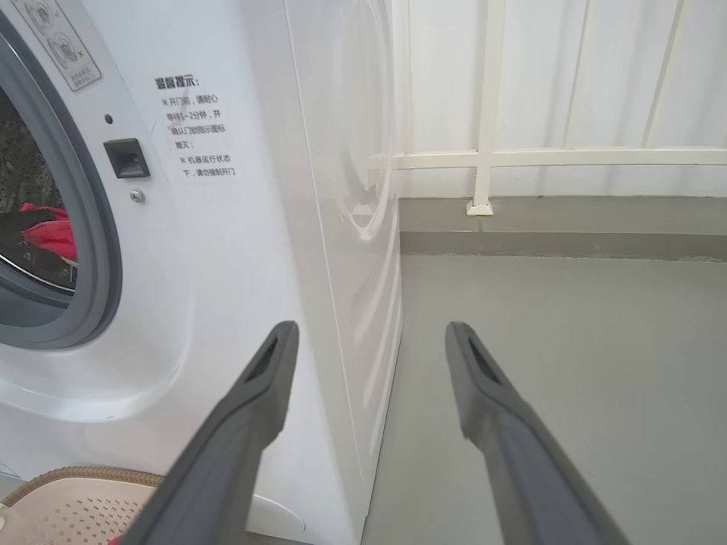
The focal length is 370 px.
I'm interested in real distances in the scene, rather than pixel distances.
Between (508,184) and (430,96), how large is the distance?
37.6cm

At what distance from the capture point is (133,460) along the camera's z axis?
0.391 m

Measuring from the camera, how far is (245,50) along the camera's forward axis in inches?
6.60

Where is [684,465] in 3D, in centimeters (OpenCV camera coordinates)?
(46.0, 27.4, 49.7)

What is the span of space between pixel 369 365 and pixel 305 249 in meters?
0.254

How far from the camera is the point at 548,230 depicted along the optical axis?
1.029 metres

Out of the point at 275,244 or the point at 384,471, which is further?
the point at 384,471

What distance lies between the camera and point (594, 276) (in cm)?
94.1

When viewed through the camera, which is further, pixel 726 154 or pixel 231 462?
pixel 726 154

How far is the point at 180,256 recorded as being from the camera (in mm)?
252

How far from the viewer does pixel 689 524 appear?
0.429m

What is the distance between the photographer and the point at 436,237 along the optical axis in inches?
42.99

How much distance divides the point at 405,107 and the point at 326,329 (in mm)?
1032

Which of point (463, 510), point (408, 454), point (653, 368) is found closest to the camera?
point (463, 510)

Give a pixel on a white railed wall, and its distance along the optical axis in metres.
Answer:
(596, 157), 1.046 metres

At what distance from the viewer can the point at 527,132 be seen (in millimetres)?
1142

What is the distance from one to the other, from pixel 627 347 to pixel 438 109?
0.820m

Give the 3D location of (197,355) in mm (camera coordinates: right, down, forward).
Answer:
(-126, 63, 273)
